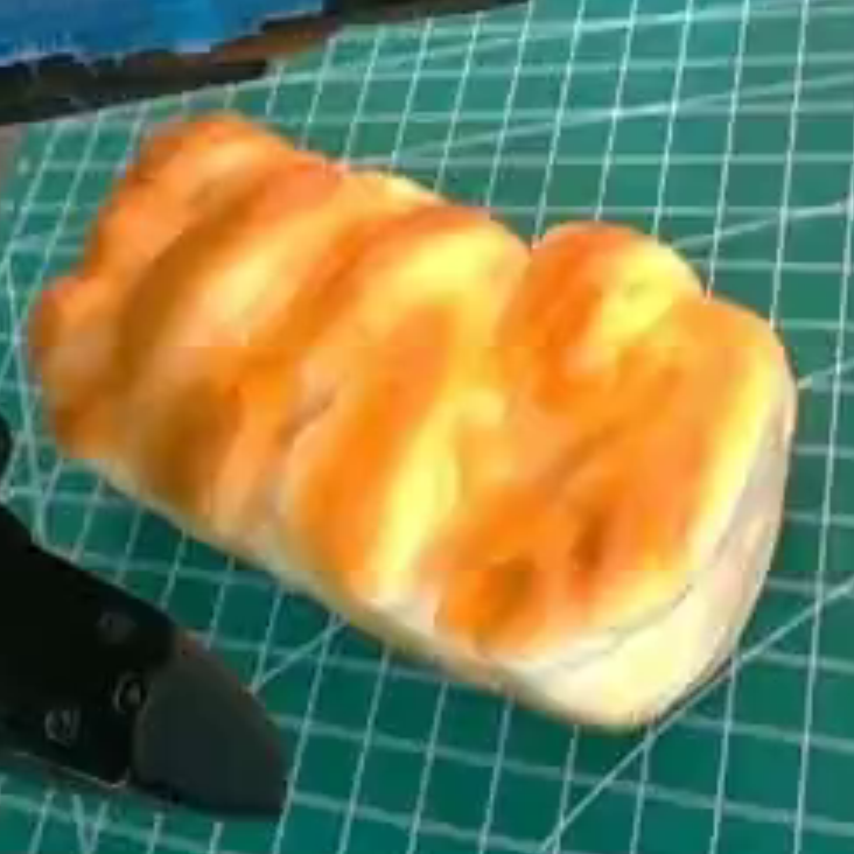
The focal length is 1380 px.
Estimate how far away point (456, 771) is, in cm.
19.2
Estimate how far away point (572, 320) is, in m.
0.169
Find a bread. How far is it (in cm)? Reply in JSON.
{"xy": [512, 446], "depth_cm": 16.7}
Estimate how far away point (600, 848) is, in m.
0.179
